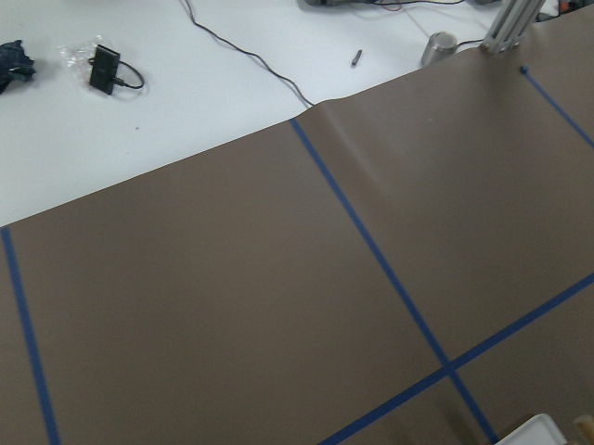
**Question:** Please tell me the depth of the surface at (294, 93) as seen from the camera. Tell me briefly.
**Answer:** 80.6 cm, roughly.

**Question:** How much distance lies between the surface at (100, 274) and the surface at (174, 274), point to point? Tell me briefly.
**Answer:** That's roughly 8.6 cm.

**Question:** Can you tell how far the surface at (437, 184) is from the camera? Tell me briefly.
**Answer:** 60.6 cm from the camera.

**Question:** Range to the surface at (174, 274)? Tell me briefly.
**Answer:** About 51.7 cm.

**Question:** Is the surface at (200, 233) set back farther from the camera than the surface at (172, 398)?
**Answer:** Yes

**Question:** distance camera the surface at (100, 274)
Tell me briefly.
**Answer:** The depth is 51.1 cm.

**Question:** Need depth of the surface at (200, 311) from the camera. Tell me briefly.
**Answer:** Roughly 50.0 cm.

